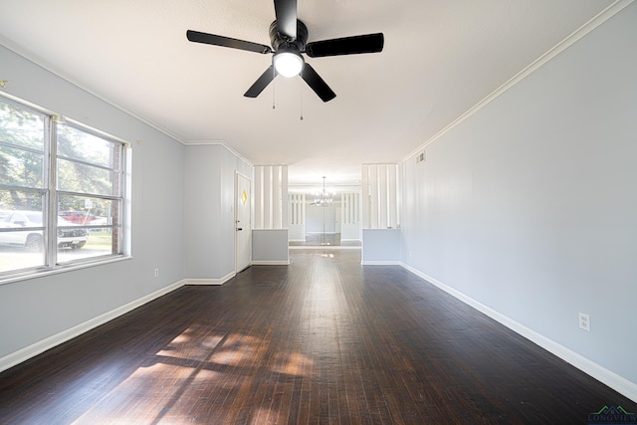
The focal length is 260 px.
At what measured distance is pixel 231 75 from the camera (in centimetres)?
263

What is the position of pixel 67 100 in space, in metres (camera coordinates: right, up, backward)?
(-2.59, 1.16, -2.69)

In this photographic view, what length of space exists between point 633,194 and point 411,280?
148 inches

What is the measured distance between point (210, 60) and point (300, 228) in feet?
36.3

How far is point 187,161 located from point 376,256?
4923 mm

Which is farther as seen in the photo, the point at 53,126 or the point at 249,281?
the point at 249,281

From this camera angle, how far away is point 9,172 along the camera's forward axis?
88.5 inches

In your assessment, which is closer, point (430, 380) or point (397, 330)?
point (430, 380)

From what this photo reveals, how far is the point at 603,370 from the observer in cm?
195

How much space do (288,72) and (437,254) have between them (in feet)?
13.6

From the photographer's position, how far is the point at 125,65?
2480 mm

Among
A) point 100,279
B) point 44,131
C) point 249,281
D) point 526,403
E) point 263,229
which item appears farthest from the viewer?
point 263,229

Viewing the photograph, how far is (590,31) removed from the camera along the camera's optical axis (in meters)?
2.01

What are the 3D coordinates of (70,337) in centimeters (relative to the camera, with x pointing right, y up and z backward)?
(-253, -128, -267)

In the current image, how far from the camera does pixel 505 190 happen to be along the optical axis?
297 centimetres

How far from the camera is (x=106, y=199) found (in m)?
3.33

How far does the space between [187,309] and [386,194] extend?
5.37 metres

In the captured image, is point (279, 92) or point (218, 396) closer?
point (218, 396)

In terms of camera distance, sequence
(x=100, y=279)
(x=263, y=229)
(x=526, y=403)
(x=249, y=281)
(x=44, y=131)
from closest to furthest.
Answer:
(x=526, y=403) → (x=44, y=131) → (x=100, y=279) → (x=249, y=281) → (x=263, y=229)

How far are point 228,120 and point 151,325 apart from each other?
9.41ft

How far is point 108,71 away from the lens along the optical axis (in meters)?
2.58

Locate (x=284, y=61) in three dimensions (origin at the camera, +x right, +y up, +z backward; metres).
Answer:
(-0.23, 1.03, -1.78)

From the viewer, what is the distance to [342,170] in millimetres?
7930
